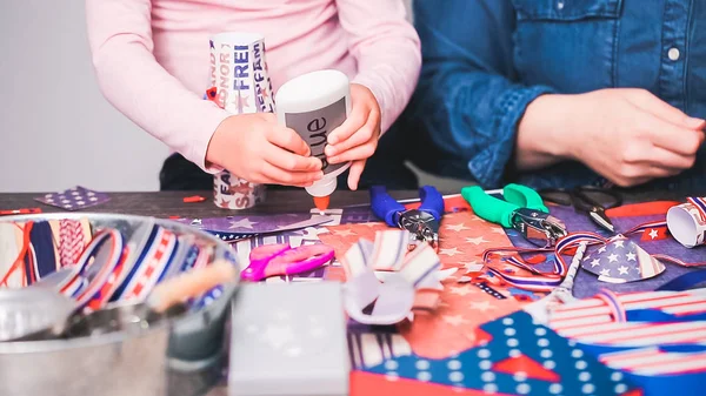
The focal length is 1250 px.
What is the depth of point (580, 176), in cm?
136.9
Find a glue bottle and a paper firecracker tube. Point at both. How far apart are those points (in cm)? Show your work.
Glue bottle: pixel (317, 120), depth ≈ 101.6 cm
Paper firecracker tube: pixel (239, 99), depth ≈ 108.5 cm
Offset in the image plane ≈ 7.3 cm
Depth offset = 108.5 - 101.6 = 6.9 cm
Total distance = √(offset in the image plane² + depth offset²) = √(7.3² + 6.9²) = 10.0 cm
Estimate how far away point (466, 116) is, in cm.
135.8
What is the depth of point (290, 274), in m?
0.959
